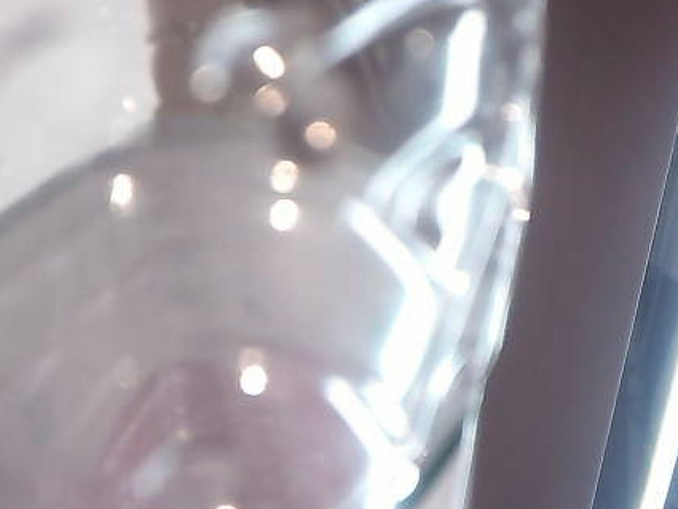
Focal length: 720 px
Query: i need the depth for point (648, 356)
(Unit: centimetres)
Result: about 305.5 cm
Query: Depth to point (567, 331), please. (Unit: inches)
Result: about 18.9 in
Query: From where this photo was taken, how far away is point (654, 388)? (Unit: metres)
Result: about 3.037 m
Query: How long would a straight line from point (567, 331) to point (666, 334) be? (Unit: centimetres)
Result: about 276.0 cm
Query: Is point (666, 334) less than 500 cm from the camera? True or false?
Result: true
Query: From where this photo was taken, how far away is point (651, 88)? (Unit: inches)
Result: about 17.4 in
